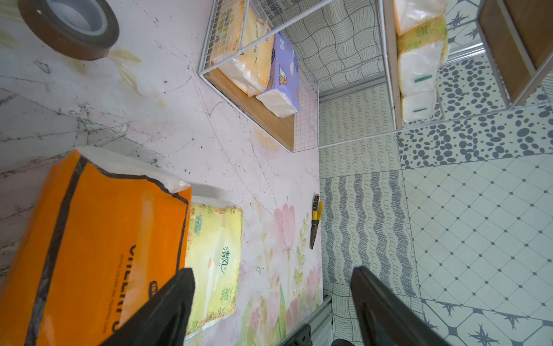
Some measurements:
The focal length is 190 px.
Which side of the frame should the arm head for if it wants to avoid the orange pack: left or right?
right
Trimming the image upward from its lower edge, which of the orange pack or the brown tape roll is the last to be trimmed off?
the brown tape roll
Scanning the photo bottom row first and moving up, which gets encountered earlier, the orange pack or the brown tape roll?
the orange pack
